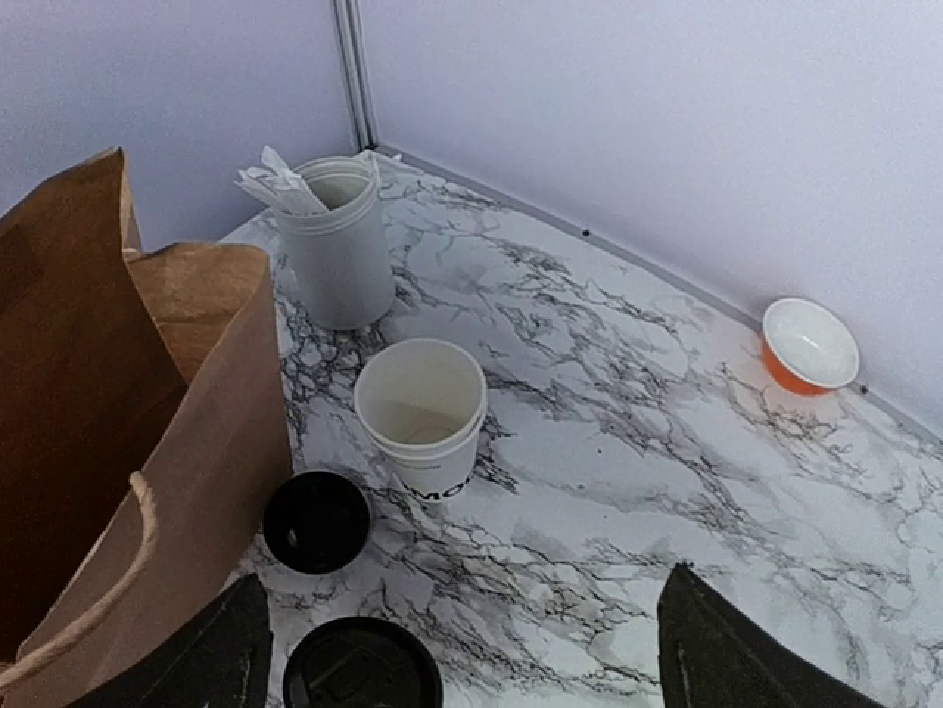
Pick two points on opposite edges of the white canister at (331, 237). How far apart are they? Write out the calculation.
Physical size ≈ 18.4 cm
Endpoints: (320, 159), (345, 330)
Size in pixels = √((345 - 320)² + (330 - 159)²) = 173 px
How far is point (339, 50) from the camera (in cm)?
71.6
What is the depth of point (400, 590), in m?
0.368
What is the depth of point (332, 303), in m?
0.515
